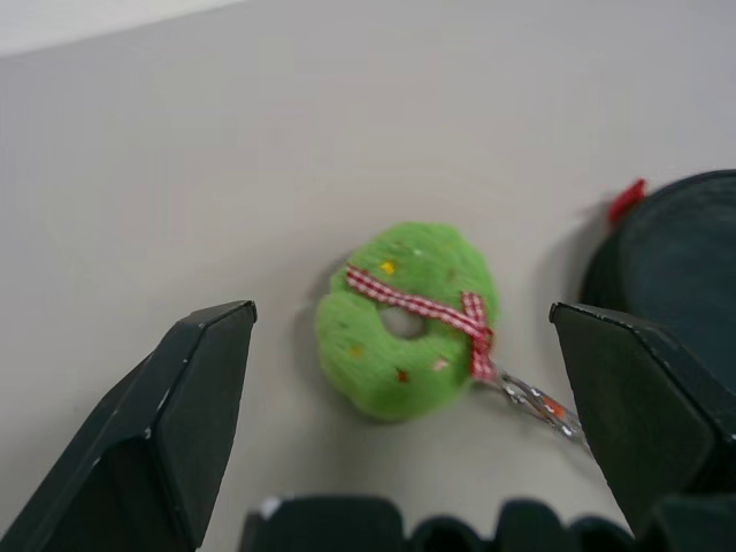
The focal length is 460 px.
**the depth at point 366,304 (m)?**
Approximately 0.162 metres.

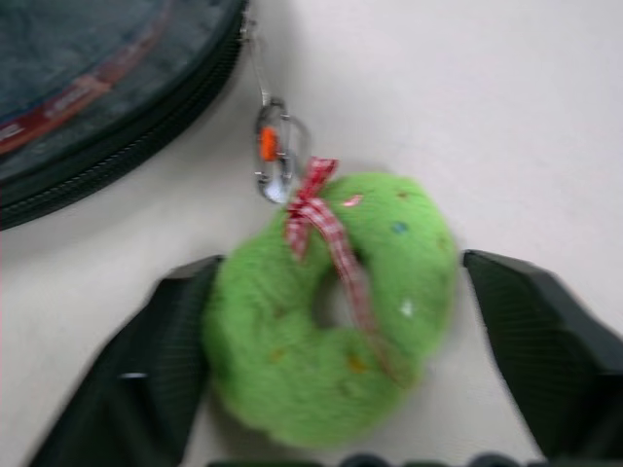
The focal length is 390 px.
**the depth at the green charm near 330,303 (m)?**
Approximately 0.098 metres.

